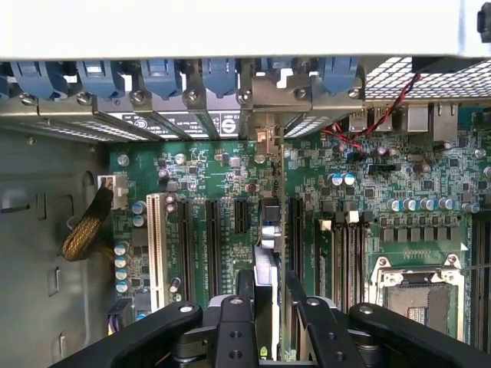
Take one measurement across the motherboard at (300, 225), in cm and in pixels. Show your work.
Actual size ~ 27.8 cm
Edges: (113, 225), (476, 225)
Size in pixels = 476 - 113 = 363 px
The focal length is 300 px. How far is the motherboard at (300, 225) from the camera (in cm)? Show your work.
Distance = focal length * actual size / size in pixels = 300 * 27.8 / 363 = 23.0 cm
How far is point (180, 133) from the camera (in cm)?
18.6
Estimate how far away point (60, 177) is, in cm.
17.3
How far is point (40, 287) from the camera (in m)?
0.15
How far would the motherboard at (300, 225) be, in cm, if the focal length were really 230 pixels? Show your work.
Distance = focal length * actual size / size in pixels = 230 * 27.8 / 363 = 17.6 cm
